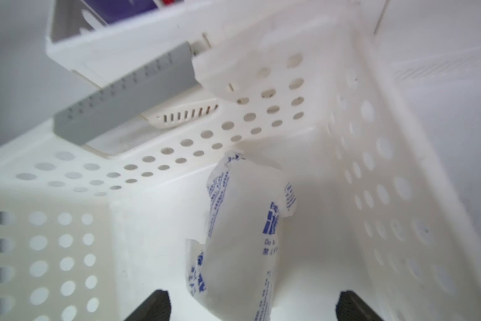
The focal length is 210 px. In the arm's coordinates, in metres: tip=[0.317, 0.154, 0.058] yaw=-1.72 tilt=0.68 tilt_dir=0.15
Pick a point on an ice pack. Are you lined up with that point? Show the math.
Ice pack: pixel (239, 243)
Spot straight below the gripper: (254, 294)
Error right in the picture ≈ -0.009 m
Error up in the picture ≈ 0.023 m
Picture right, in the arm's axes = (cos(yaw), sin(yaw)) = (cos(-1.72), sin(-1.72)) = (-0.149, -0.989)
Picture up, in the arm's axes = (-sin(yaw), cos(yaw)) = (0.989, -0.149)
Move = error right × picture right + error up × picture up = -0.009 × (-0.149, -0.989) + 0.023 × (0.989, -0.149) = (0.024, 0.005) m
Goal = tip + move = (0.317, 0.154) + (0.024, 0.005) = (0.341, 0.159) m
Length of the move = √(0.024² + 0.005²) = 0.025 m
Lined up (within 0.02 m)? 0.025 ≥ 0.02, so no
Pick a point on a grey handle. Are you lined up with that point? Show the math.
Grey handle: pixel (124, 102)
Spot straight below the gripper: (254, 294)
Error right in the picture ≈ -0.059 m
Error up in the picture ≈ 0.086 m
Picture right, in the arm's axes = (cos(yaw), sin(yaw)) = (cos(-1.72), sin(-1.72)) = (-0.149, -0.989)
Picture up, in the arm's axes = (-sin(yaw), cos(yaw)) = (0.989, -0.149)
Move = error right × picture right + error up × picture up = -0.059 × (-0.149, -0.989) + 0.086 × (0.989, -0.149) = (0.094, 0.046) m
Goal = tip + move = (0.317, 0.154) + (0.094, 0.046) = (0.411, 0.200) m
Length of the move = √(0.094² + 0.046²) = 0.105 m
Lined up (within 0.02 m)? 0.105 ≥ 0.02, so no
